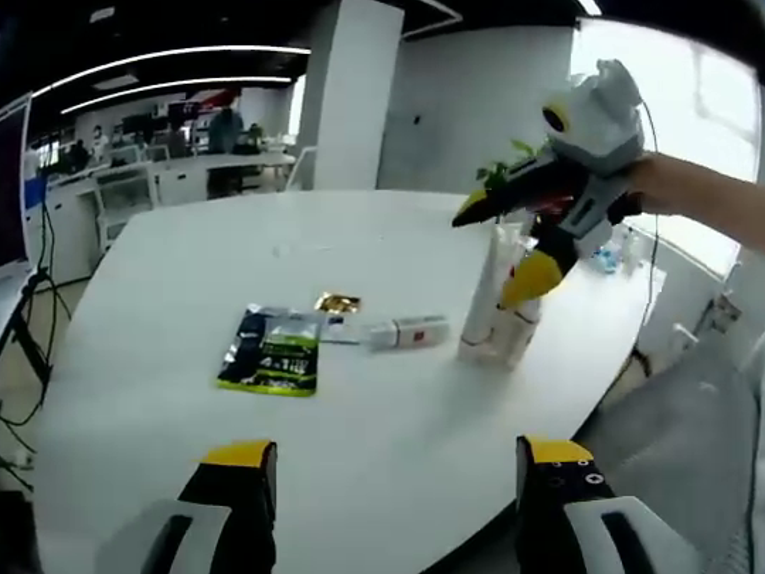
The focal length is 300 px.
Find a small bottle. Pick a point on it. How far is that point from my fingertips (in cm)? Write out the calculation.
Where the fingertips would meet: at (389, 418), depth ≈ 12.4 cm
Small bottle: at (428, 330), depth ≈ 40.1 cm
Ahead = object depth - fingertip depth = 40.1 - 12.4 = 27.7 cm
Right of the fingertips ≈ 4.7 cm
Down from the fingertips ≈ -1.3 cm
Total distance = √(ahead² + right² + down²) = √(27.7² + 4.7² + (-1.3)²) = 28.1 cm
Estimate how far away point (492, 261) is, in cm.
30.9
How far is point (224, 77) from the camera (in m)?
3.553
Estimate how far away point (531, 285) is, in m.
0.184
